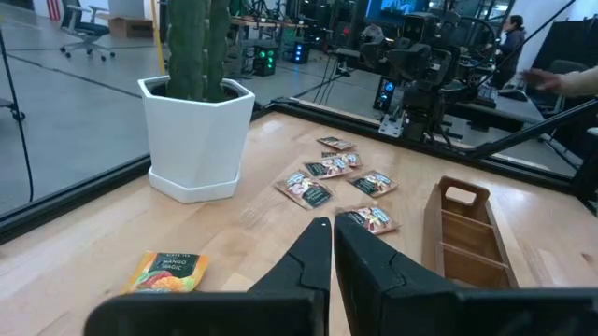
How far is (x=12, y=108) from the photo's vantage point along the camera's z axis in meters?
2.074

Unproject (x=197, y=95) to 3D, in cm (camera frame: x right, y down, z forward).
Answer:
(-12.1, -8.7, 35.0)

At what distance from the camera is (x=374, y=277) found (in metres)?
0.064

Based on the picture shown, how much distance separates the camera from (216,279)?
0.296 meters

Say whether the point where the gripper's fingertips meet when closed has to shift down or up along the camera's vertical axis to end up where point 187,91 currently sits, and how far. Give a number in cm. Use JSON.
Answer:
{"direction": "up", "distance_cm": 11.2}

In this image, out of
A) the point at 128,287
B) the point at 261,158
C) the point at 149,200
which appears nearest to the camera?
the point at 128,287

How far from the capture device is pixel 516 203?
1.850 ft

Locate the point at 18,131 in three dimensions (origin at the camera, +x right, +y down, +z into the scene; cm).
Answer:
(-184.8, -26.0, 195.2)

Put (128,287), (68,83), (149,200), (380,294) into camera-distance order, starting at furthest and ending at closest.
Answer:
(68,83) → (149,200) → (128,287) → (380,294)

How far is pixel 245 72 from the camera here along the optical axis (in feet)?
11.812

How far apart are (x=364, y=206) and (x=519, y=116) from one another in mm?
896

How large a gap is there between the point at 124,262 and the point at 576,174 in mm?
830

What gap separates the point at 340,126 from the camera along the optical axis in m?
0.766

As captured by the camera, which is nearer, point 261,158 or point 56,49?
point 261,158

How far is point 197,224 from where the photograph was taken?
36.2cm

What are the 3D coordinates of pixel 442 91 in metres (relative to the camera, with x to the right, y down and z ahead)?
(0.306, -0.172, 0.653)

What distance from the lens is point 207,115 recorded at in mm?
337

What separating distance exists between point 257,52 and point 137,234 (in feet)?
11.665

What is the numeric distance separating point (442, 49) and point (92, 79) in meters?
3.584

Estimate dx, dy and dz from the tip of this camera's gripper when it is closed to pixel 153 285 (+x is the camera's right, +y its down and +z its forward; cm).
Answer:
(-14.2, 8.3, 15.8)

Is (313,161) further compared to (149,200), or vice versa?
(313,161)

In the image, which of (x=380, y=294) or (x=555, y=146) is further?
(x=555, y=146)

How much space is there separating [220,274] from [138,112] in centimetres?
268.0

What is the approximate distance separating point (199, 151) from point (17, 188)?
5.593 ft

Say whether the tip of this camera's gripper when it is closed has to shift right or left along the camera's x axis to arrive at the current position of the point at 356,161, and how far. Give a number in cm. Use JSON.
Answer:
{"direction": "right", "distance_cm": 9.8}

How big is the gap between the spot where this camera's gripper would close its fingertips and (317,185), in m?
0.383

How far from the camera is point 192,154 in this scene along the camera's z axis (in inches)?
14.19
